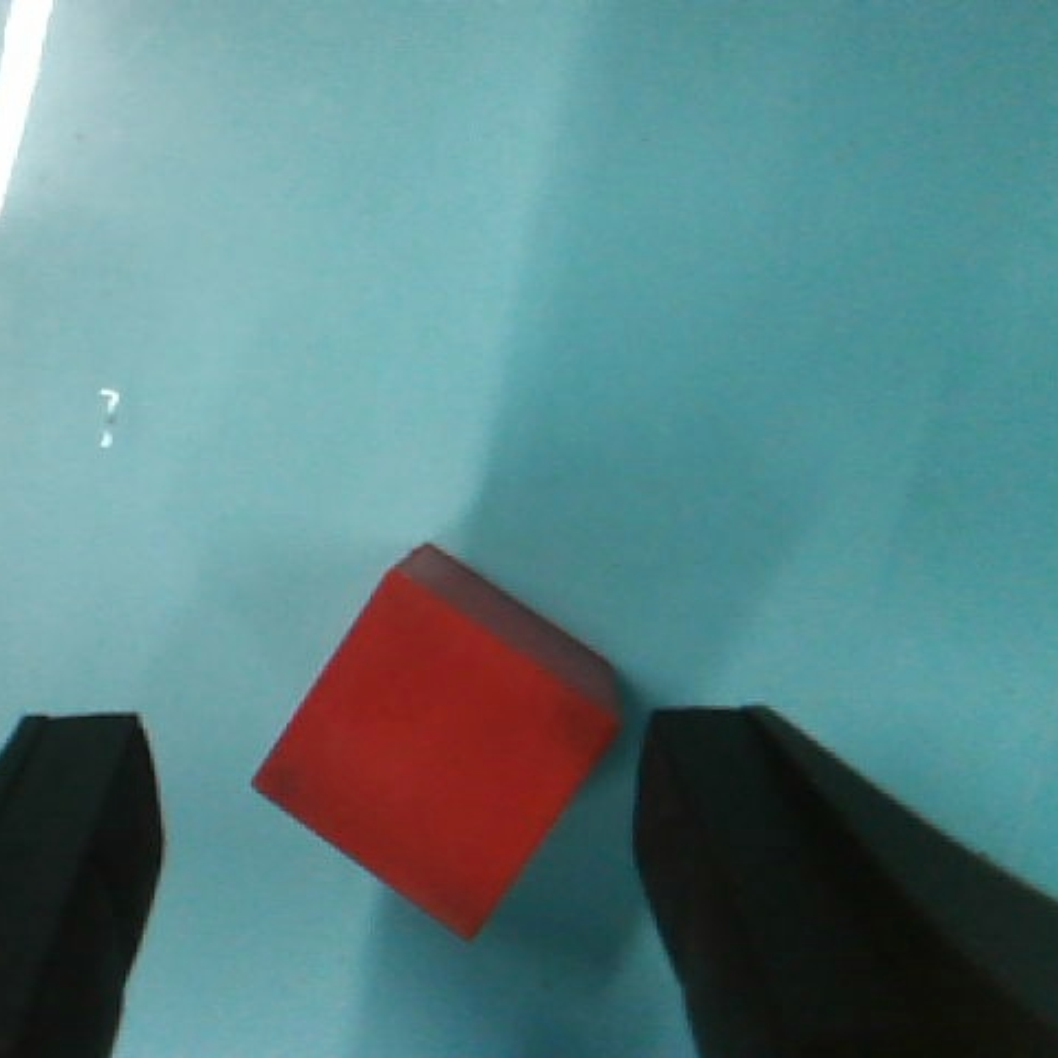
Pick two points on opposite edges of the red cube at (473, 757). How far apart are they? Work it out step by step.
Actual size ≈ 3.5 cm
Edge pixels: (332, 659), (560, 817)
Size in pixels = sqrt((560 - 332)^2 + (817 - 659)^2) = 277 px
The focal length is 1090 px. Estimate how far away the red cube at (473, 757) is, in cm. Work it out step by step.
Depth = focal length * actual size / size in pixels = 1090 * 3.5 / 277 = 13.8 cm
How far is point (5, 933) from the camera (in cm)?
7.9
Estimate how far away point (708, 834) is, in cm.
9.1
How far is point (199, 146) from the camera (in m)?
0.18
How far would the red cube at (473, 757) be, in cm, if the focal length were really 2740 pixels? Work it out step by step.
Depth = focal length * actual size / size in pixels = 2740 * 3.5 / 277 = 34.6 cm
